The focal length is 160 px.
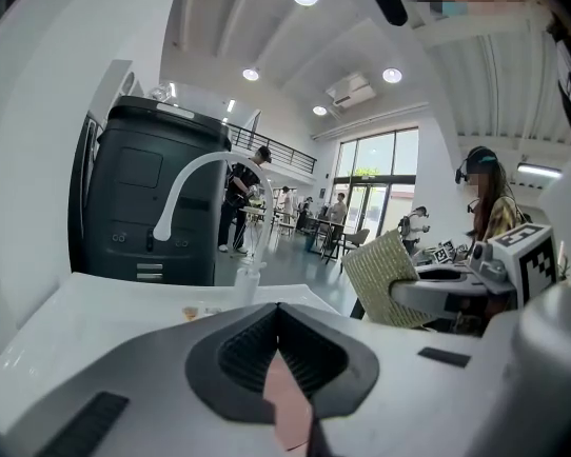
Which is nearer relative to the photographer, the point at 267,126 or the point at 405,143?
the point at 405,143

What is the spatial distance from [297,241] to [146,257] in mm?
3728

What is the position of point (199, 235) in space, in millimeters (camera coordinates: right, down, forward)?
(-344, 29, 584)

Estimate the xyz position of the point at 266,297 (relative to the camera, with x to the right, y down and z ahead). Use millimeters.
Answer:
(-56, 203, 440)

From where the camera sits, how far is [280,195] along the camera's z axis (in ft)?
18.06

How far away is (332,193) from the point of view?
233.13 inches

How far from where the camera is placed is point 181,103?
10.850 feet

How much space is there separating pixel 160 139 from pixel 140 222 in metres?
0.30

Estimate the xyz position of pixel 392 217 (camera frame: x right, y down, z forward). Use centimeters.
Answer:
(316.1, -31.3, 421.2)

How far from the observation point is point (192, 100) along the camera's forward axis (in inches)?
133.69

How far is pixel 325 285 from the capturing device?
6.830 feet

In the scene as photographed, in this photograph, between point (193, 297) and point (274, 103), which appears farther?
point (274, 103)

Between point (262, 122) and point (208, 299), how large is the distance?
18.540 feet

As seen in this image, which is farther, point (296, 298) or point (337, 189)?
point (337, 189)

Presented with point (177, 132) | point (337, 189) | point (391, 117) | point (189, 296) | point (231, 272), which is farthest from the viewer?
point (337, 189)

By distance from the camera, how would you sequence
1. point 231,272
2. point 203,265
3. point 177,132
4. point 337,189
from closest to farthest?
1. point 177,132
2. point 203,265
3. point 231,272
4. point 337,189

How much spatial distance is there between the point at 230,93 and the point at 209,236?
210.06 inches

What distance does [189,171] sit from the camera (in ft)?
0.73

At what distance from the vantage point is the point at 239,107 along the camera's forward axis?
412.0cm

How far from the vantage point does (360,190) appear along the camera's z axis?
200.82 inches

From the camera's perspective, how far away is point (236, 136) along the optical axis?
449.8 centimetres

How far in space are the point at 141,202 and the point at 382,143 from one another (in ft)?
19.34

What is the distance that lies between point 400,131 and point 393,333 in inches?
224.69
